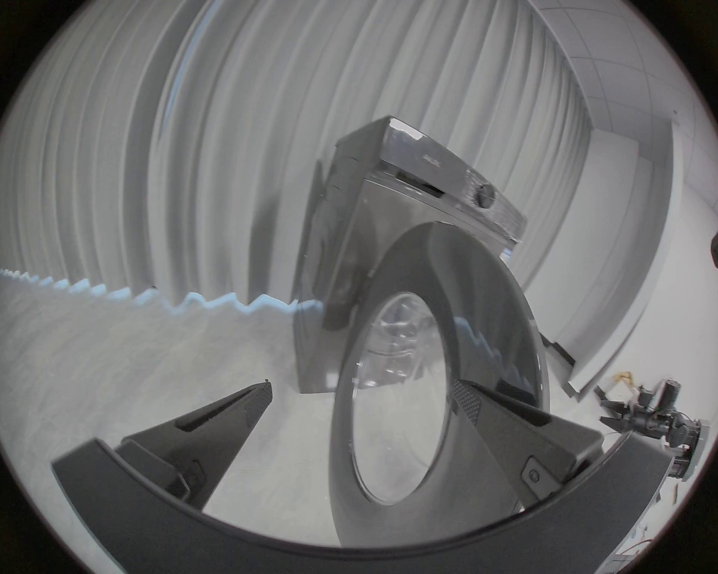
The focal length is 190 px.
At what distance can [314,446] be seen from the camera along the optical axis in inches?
19.65

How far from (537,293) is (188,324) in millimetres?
3264

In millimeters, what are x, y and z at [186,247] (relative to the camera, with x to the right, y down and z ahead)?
(-785, -181, 694)

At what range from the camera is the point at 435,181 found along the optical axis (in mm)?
331

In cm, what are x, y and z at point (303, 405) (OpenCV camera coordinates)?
(-19.6, 42.5, 61.2)

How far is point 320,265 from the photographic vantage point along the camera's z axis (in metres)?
0.500

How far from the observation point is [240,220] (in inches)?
27.71

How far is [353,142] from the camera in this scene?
0.404 metres

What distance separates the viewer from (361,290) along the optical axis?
1.452ft

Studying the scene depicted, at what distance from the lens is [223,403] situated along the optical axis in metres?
0.061

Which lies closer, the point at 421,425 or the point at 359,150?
the point at 359,150

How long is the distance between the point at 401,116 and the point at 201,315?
1300mm

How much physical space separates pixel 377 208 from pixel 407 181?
3.01 inches

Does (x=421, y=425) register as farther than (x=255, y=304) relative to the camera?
No

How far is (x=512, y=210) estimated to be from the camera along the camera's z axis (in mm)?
453

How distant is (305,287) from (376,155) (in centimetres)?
49.8

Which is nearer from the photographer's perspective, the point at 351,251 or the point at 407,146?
the point at 407,146
